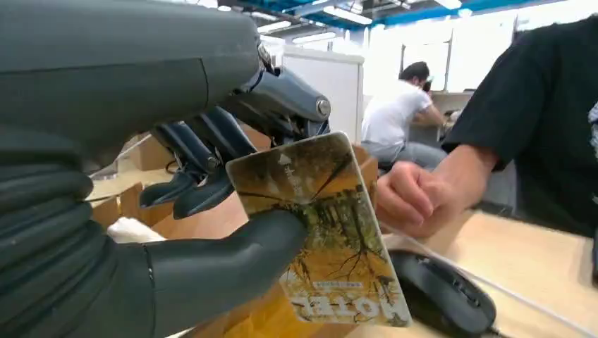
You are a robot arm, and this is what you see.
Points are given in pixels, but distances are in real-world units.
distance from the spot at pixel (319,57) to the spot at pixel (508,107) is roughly 0.344 meters
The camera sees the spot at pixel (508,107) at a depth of 0.522 meters.
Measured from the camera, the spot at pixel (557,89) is 0.516 meters away.
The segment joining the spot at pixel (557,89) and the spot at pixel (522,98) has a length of 0.058 meters.
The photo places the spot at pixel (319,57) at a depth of 0.583 meters.
